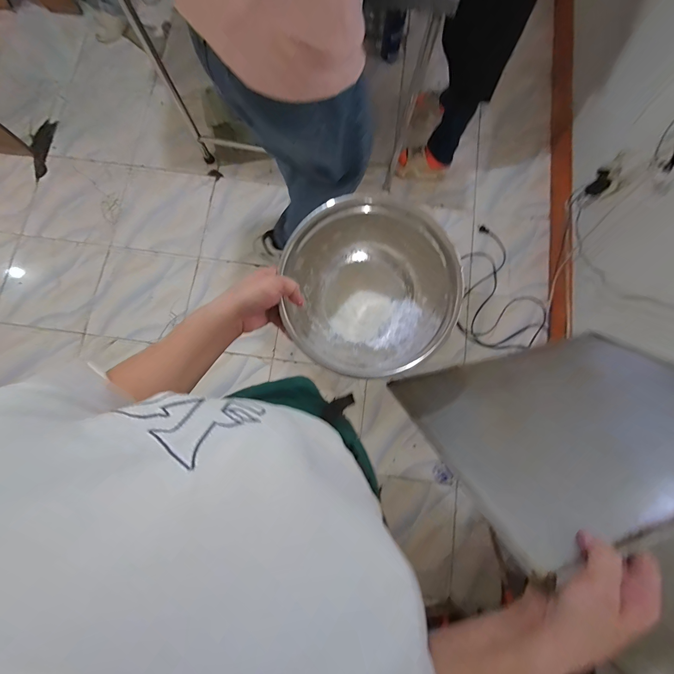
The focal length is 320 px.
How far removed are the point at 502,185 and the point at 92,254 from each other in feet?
6.231

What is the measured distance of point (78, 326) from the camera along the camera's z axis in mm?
1375

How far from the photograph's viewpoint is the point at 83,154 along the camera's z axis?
5.063 ft

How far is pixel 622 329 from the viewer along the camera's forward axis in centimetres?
98.2

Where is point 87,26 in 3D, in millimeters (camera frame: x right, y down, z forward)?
(-1274, -1585, 1630)

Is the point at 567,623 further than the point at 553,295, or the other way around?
the point at 553,295

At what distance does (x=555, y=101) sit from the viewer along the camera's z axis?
1.560 m

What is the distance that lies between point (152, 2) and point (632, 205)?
7.882 ft

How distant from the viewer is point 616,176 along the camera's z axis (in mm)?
1121

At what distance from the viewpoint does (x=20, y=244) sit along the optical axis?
1.477 metres

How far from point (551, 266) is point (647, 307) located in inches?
20.16

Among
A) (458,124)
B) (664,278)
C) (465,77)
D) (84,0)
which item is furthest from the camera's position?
(84,0)

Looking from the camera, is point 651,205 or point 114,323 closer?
point 651,205

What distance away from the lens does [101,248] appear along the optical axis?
4.701 feet

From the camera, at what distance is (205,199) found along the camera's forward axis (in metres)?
1.480

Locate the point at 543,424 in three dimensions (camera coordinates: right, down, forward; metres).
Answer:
(0.291, 0.123, 0.449)

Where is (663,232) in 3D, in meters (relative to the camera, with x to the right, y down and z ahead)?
(0.946, -0.302, 0.924)

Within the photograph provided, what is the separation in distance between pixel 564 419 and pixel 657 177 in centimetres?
102.3

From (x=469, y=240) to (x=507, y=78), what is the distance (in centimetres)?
93.0

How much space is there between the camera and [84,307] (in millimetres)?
1381

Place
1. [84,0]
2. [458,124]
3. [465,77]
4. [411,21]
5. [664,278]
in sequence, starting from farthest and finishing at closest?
[84,0] → [411,21] → [458,124] → [465,77] → [664,278]

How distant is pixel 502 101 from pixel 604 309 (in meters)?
1.237
